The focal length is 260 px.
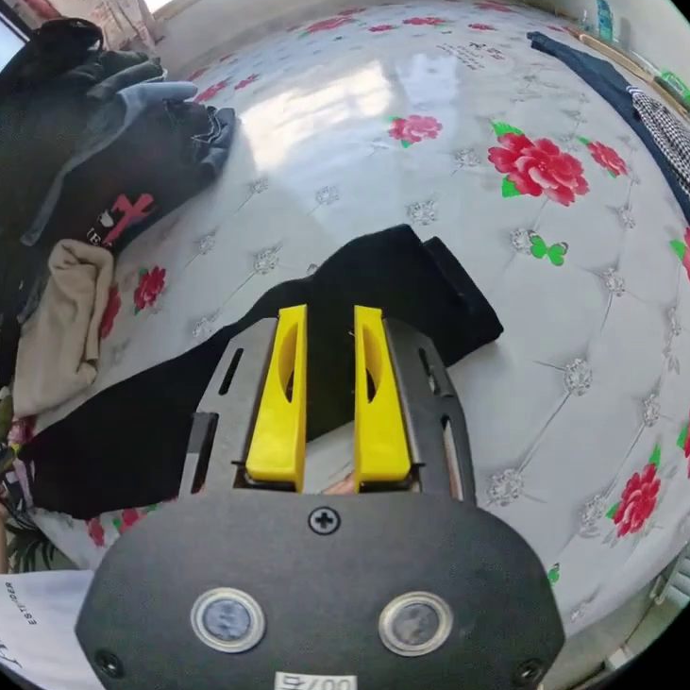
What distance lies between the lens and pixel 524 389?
0.199 metres

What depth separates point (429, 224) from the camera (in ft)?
0.824

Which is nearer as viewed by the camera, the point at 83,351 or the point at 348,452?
the point at 348,452

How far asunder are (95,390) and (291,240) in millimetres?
414

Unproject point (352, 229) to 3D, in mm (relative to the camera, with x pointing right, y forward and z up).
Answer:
(10, 270, 124)

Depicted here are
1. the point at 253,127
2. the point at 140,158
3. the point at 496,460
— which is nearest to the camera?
the point at 496,460

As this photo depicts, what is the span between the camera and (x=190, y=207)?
35.7cm

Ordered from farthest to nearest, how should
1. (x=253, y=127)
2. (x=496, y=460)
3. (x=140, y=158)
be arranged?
1. (x=253, y=127)
2. (x=140, y=158)
3. (x=496, y=460)

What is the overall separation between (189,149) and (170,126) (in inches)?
2.05

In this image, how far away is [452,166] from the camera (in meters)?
0.260

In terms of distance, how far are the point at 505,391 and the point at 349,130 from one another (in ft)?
1.280

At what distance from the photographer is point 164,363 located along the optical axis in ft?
0.937

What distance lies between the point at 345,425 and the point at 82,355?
0.457m

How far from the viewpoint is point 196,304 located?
0.984 feet

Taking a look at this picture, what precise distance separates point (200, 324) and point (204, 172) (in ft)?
0.865

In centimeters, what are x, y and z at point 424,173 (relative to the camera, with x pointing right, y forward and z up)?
(10.0, 26.6, 19.9)

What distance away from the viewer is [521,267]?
22.0 cm

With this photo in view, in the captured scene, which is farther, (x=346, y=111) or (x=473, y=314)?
(x=346, y=111)

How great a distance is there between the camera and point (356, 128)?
0.310m

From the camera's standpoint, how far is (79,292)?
1.060 ft

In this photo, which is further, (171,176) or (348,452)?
(171,176)

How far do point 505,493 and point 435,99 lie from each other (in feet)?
1.690

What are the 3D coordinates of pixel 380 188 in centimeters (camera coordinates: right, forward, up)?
(4.6, 27.5, 18.1)
